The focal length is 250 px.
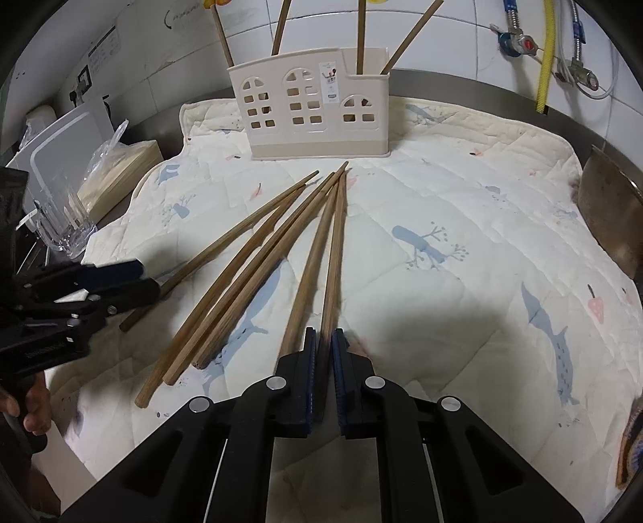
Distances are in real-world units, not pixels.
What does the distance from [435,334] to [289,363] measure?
0.274ft

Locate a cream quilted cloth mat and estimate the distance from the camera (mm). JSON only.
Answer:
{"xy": [461, 193], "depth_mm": 214}

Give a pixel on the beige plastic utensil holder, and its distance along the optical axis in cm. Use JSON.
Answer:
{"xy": [309, 108], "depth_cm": 24.4}

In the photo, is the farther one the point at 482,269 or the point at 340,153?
the point at 340,153

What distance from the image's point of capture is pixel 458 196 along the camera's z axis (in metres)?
0.211

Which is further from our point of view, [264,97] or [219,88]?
[219,88]

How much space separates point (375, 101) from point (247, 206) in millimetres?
186

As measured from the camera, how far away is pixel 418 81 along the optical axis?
26.5 centimetres

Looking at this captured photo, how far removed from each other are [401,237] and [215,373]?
0.516 feet

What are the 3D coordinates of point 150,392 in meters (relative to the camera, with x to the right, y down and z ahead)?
(-0.105, 0.073, 0.114)

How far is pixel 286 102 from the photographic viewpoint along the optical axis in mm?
242

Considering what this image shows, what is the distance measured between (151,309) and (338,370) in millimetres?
158

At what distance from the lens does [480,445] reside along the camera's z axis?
4.5cm

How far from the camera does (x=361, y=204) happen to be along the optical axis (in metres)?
0.213

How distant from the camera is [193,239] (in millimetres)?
211

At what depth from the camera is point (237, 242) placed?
19.9 cm

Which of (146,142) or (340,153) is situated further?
(146,142)

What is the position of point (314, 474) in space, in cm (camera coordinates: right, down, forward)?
(-0.3, 9.2, 8.6)

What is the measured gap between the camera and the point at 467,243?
168 millimetres
